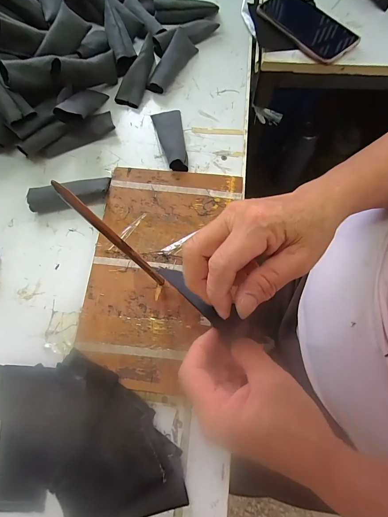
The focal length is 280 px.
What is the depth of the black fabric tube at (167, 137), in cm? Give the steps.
Edge pixels: (166, 111), (177, 171)
Actual size ≈ 8.5 cm
Size in pixels = √((177 − 166)² + (171 − 111)²) = 61 px
Distance = focal length × actual size ÷ size in pixels = 280 × 8.5 ÷ 61 = 39.0 cm
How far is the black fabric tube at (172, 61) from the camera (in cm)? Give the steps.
Edge pixels: (184, 30), (151, 91)
Actual size ≈ 10.9 cm
Size in pixels = √((184 − 151)² + (91 − 30)²) = 69 px
Distance = focal length × actual size ÷ size in pixels = 280 × 10.9 ÷ 69 = 44.2 cm
